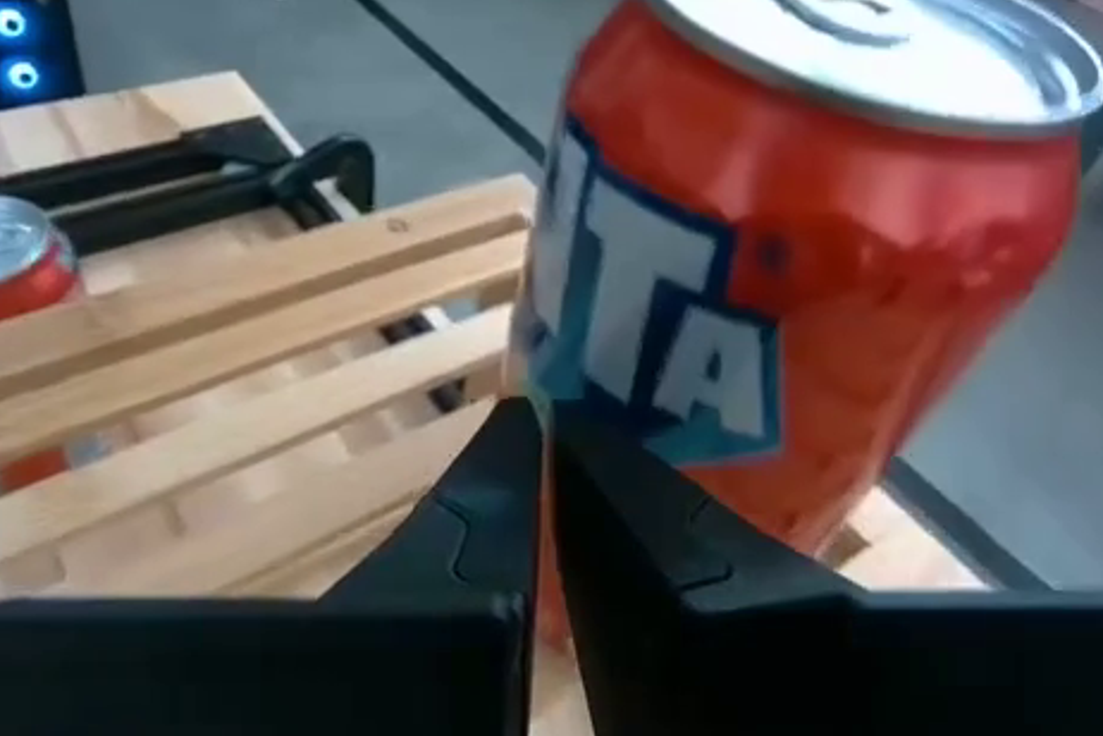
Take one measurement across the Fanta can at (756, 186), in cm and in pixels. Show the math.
Real size ≈ 6.3 cm
Edge pixels: (568, 79), (998, 324)
Size in pixels = √((998 - 568)² + (324 - 79)²) = 495 px
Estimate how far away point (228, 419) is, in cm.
18.7
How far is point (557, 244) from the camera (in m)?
0.110
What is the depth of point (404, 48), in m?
2.599
